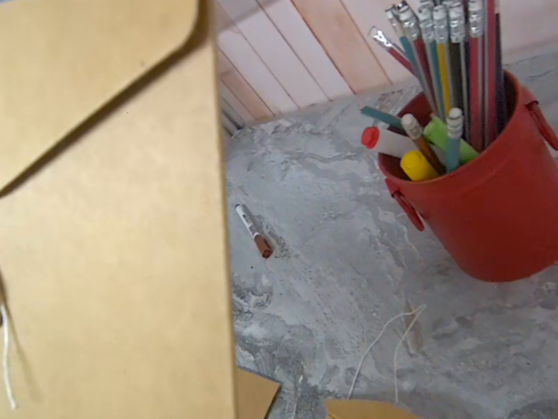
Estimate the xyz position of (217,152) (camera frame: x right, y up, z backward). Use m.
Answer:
(-0.011, 0.009, -0.082)

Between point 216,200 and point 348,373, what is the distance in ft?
1.217

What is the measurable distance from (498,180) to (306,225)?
0.967 ft

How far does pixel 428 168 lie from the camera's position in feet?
1.091

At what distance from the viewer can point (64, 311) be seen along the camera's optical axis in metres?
0.114

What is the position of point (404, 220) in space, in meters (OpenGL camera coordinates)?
(0.120, -0.012, -0.489)

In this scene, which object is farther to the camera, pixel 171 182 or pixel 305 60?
pixel 305 60

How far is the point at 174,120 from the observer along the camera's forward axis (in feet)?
0.278

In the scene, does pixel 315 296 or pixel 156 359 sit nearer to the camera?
pixel 156 359

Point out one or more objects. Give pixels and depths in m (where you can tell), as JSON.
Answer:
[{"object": "red pen cup", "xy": [490, 207], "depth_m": 0.334}, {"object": "marker", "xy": [257, 236], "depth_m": 0.643}, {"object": "string", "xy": [6, 355]}]

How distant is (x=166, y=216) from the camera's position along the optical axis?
0.296 ft

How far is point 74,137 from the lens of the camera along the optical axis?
99 millimetres

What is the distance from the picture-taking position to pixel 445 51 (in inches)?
12.29

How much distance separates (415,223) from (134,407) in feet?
0.990

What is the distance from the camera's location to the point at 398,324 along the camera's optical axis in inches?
16.56

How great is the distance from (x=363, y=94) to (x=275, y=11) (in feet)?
0.535

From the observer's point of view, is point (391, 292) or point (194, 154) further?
point (391, 292)

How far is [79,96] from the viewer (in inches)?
3.69
